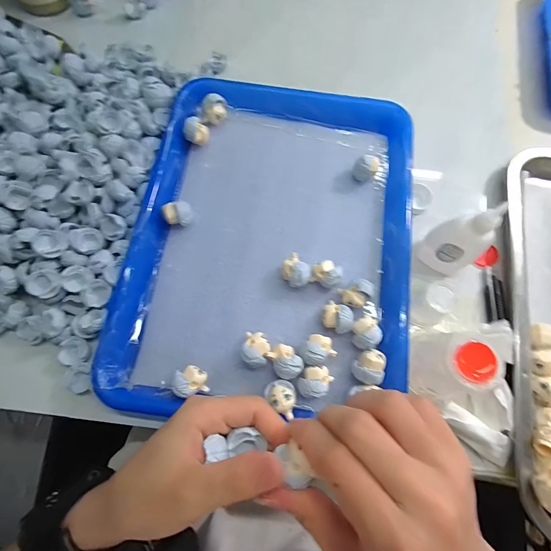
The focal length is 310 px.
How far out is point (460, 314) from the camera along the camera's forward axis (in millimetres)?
284

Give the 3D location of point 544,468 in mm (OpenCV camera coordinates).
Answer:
(205, 147, 238)

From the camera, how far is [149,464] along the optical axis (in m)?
0.170

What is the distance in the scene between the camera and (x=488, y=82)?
0.381 metres

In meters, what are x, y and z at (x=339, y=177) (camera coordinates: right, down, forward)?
(0.067, -0.103, 0.326)

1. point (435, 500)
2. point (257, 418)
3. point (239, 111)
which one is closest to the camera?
point (435, 500)

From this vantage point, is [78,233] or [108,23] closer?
[78,233]

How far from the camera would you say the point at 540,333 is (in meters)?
0.270

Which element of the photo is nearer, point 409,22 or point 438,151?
point 438,151

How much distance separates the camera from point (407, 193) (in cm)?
29.8

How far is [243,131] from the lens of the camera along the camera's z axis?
0.336 meters

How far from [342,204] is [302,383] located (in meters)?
0.180

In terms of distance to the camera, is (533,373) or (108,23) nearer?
(533,373)

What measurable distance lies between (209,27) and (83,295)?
36.8 cm

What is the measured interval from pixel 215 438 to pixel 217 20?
1.578ft

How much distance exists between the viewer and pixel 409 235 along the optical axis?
286 mm

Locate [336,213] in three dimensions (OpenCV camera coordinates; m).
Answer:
(0.062, -0.063, 0.318)

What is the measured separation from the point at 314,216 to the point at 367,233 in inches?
2.15

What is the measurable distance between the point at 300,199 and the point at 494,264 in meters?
0.199

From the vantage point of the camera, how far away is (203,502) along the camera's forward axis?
154 millimetres

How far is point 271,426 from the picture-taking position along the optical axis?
18.4cm

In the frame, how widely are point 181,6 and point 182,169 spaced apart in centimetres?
25.1

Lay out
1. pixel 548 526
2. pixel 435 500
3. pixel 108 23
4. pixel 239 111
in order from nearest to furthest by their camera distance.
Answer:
1. pixel 435 500
2. pixel 548 526
3. pixel 239 111
4. pixel 108 23
